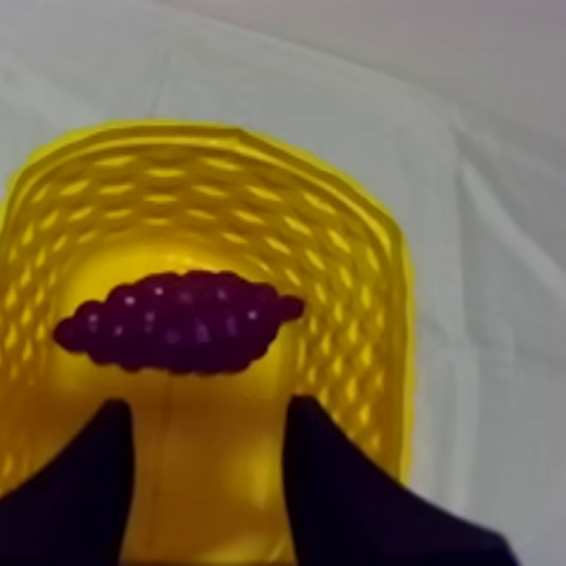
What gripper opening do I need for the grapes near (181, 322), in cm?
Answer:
roughly 4.8 cm
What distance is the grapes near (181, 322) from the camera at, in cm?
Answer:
roughly 27.2 cm
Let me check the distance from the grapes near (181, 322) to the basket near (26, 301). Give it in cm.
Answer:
roughly 7.2 cm
